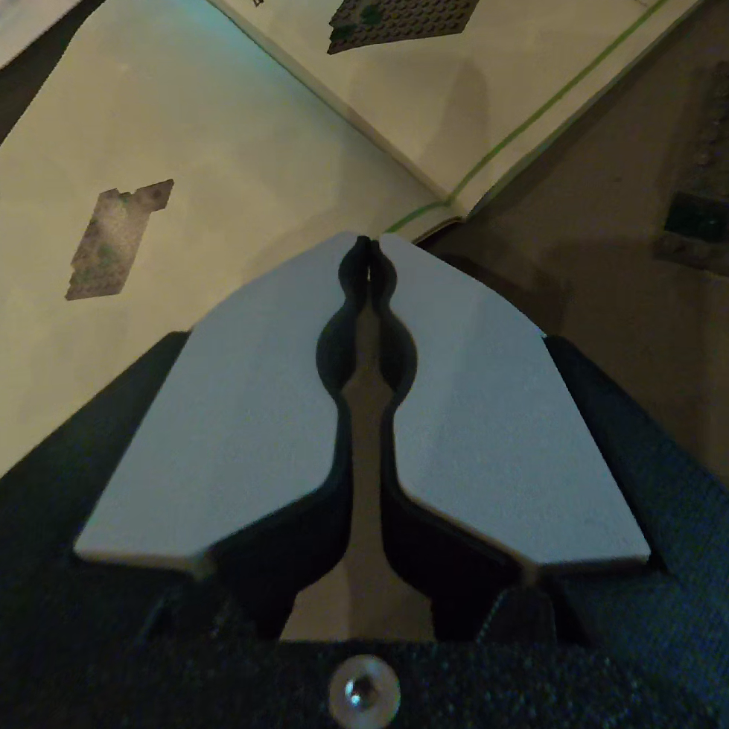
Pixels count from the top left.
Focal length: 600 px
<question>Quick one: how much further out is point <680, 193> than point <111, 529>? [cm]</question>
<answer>10.0 centimeters</answer>
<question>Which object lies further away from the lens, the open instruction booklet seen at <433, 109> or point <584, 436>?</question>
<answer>The open instruction booklet seen at <433, 109></answer>
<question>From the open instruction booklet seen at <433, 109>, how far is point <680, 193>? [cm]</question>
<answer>8.7 centimeters</answer>
